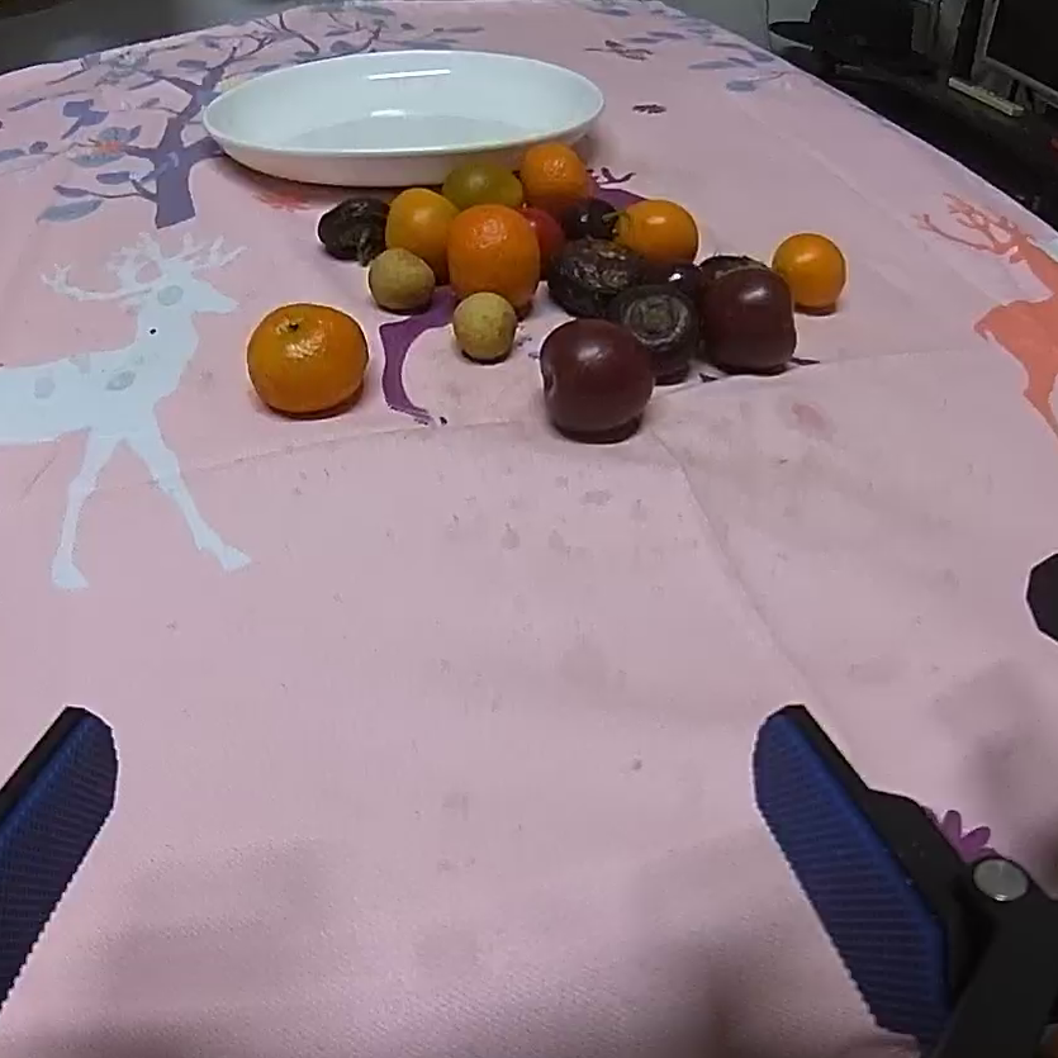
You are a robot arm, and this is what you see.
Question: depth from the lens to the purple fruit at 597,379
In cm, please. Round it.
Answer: Looks like 25 cm.

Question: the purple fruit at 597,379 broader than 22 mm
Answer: Yes

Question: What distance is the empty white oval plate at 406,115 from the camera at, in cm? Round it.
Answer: Roughly 50 cm.

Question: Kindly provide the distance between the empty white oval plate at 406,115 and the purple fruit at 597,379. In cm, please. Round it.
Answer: They're about 35 cm apart.

